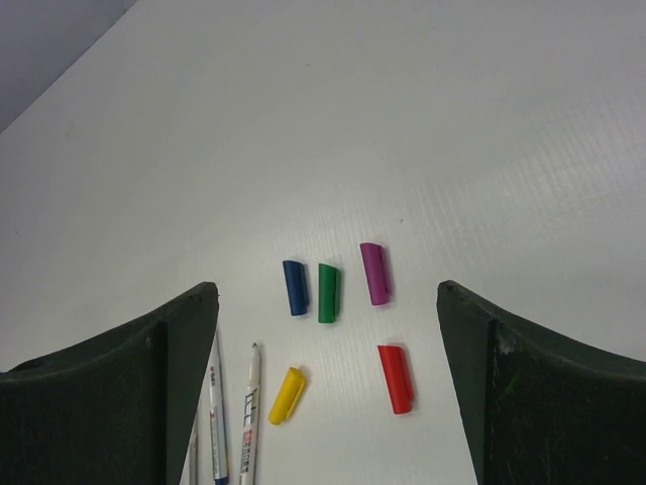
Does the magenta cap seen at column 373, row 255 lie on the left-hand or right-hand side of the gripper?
right

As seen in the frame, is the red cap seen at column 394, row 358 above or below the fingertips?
below

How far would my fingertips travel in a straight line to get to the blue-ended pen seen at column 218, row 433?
22.4 cm

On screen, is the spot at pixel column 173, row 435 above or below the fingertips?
below

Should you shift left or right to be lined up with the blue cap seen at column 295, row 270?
left

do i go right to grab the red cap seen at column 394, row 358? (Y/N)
Y

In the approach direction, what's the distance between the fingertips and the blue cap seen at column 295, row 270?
9.0 cm

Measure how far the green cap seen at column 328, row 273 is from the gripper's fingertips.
12.7 cm

